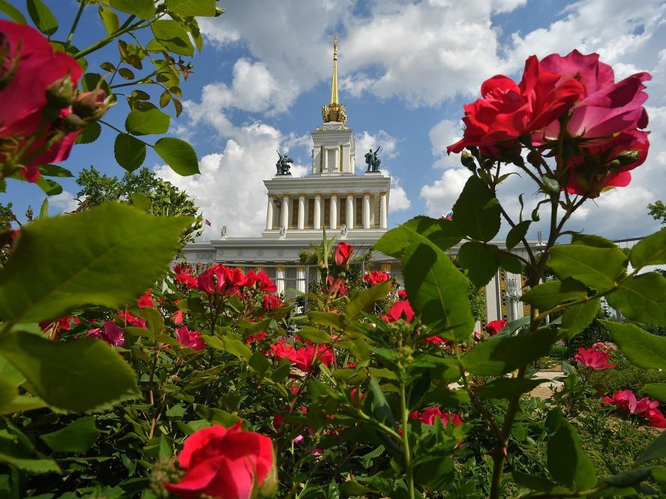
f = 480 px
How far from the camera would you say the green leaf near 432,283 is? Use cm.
It's about 23.1 centimeters away.
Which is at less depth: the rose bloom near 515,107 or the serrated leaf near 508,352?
The serrated leaf is closer to the camera.
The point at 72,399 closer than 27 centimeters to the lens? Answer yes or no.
yes
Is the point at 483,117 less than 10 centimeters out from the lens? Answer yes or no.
no
